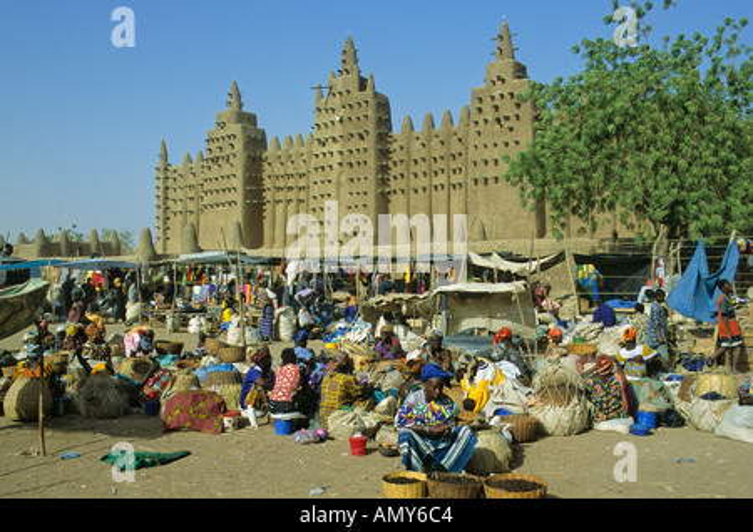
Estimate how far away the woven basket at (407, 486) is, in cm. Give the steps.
Edge pixels: (381, 484), (427, 484)
Actual size ≈ 35.8 cm
Apparent size = 427 − 381 = 46 px
Focal length ≈ 710 px
Depth = focal length × actual size / apparent size = 710 × 35.8 / 46 = 552.6 cm
